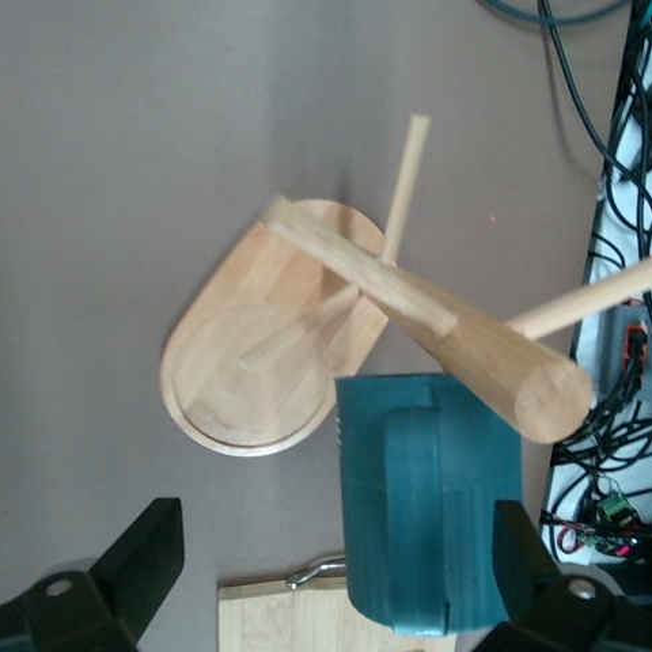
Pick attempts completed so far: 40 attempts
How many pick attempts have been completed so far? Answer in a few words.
40 attempts

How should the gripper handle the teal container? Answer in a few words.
Grip it firmly, keep it steady

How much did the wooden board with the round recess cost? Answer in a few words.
Can't tell from the photo

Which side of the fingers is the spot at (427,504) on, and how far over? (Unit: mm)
Right by 29 mm

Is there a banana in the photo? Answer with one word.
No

